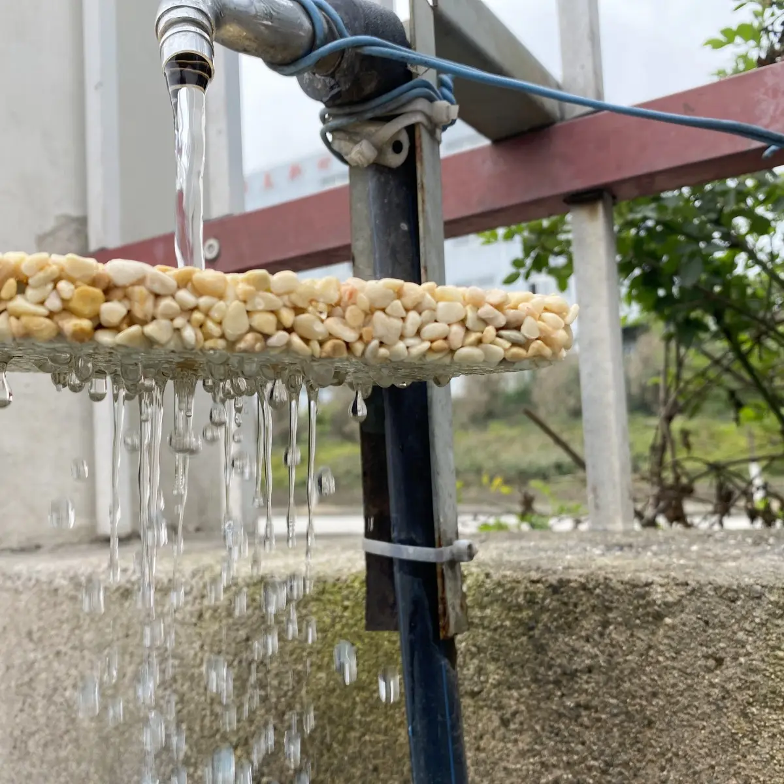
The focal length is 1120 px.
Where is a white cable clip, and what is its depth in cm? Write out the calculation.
Location: (423, 553)
Endpoints: (362, 549), (475, 554)
Size in pixels = sqrt((475 - 362)^2 + (554 - 549)^2) = 113 px
True size: about 5.6 cm
Distance = focal length * true size / size in pixels = 1120 * 5.6 / 113 = 55.5 cm
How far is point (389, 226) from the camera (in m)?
0.56
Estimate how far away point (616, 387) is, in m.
0.77
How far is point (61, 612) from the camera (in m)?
0.79
